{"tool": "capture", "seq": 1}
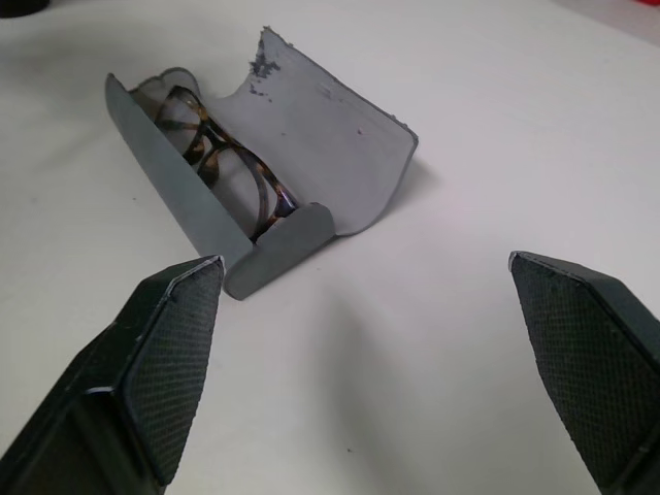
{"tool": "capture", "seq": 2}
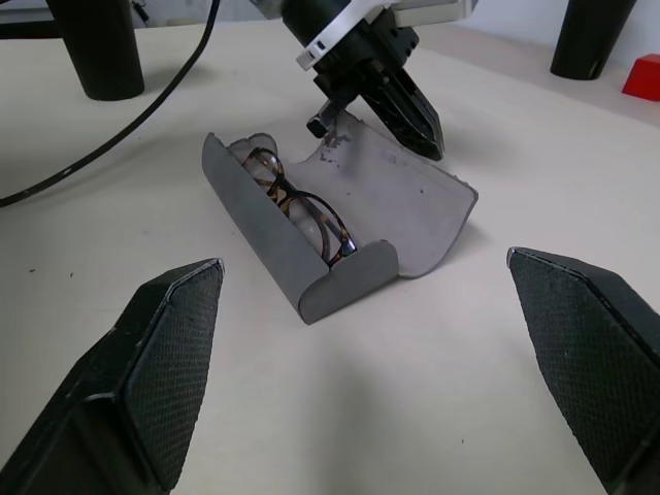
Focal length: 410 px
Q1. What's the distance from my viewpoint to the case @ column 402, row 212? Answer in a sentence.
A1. It's 10.1 inches away.

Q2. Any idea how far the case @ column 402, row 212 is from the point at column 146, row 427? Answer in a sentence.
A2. I get 8.5 inches.

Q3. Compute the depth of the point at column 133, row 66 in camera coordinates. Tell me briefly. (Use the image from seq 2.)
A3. About 16.7 inches from the camera.

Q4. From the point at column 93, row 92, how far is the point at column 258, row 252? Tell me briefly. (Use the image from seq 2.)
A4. Roughly 12.9 inches in a straight line.

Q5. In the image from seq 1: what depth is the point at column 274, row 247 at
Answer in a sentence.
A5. The camera is 6.7 inches from the point at column 274, row 247.

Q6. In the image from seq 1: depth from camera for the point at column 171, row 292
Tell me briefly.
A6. Roughly 2.8 inches from the viewpoint.

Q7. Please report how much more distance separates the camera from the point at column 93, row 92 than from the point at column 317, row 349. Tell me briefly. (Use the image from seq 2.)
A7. Just about 9.3 inches.

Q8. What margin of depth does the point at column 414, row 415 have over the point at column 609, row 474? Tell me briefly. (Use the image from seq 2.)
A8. Approximately 3.8 inches.

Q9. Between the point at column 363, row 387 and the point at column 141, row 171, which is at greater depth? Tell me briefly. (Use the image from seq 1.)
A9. the point at column 141, row 171

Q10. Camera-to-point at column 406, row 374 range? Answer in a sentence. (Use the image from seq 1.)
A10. The depth is 6.2 inches.

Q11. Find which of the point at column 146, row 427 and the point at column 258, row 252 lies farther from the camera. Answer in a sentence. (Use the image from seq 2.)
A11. The point at column 258, row 252 is further away.

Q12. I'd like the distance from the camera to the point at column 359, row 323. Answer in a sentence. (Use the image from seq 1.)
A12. I'd say 6.9 inches.

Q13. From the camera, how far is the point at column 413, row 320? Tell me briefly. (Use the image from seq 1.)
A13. 6.9 inches, roughly.

